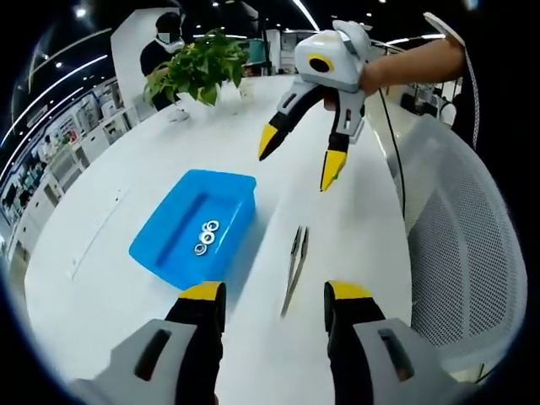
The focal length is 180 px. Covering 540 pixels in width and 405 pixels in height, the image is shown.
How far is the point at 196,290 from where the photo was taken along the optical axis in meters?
0.087

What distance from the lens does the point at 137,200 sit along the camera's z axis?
301 mm

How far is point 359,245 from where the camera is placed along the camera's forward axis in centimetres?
21.9

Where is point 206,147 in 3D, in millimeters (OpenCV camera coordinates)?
(-174, -145, 423)

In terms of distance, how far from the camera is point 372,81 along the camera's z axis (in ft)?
0.557

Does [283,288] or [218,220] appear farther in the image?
[218,220]

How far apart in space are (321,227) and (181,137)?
505mm

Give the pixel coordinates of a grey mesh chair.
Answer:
[472, 245]

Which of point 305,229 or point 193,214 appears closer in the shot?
point 305,229

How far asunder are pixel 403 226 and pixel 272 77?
1.662 m

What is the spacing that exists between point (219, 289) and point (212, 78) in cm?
59.1

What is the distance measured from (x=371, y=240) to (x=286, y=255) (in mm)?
124

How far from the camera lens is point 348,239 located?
0.227 m

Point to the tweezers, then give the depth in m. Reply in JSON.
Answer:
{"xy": [295, 266], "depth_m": 0.206}

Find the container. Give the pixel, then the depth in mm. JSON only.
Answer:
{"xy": [170, 245], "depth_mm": 226}

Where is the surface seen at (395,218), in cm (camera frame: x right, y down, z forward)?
(20.0, 2.5, 24.4)

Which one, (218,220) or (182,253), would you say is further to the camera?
(218,220)

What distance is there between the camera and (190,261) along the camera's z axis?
0.210 m

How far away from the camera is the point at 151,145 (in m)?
0.486

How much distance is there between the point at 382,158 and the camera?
0.364 meters
